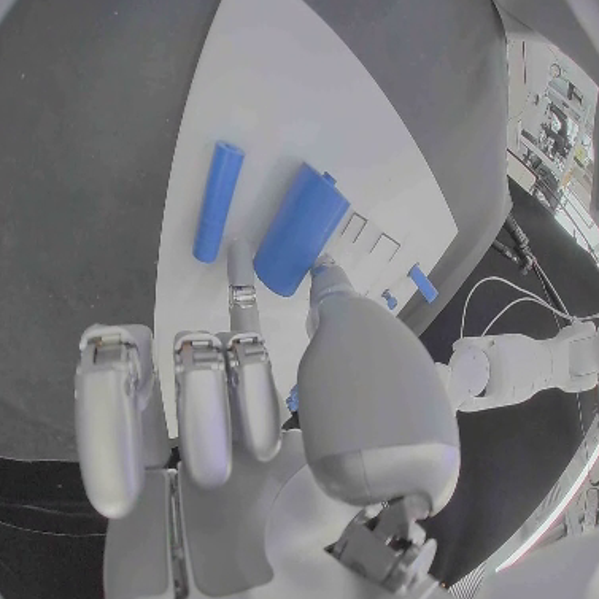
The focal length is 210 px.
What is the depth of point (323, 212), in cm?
10.7
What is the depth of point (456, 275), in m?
0.477
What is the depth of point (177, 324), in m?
0.147
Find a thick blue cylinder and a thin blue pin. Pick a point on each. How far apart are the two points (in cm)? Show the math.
Thick blue cylinder: pixel (301, 228), depth ≈ 11.2 cm
Thin blue pin: pixel (218, 202), depth ≈ 9.4 cm
Difference across the image ≈ 4.0 cm
Depth difference = 11.2 − 9.4 = 1.8 cm
Distance = √(difference across the image² + depth difference²) = √(4.0² + 1.8²) = 4.4 cm
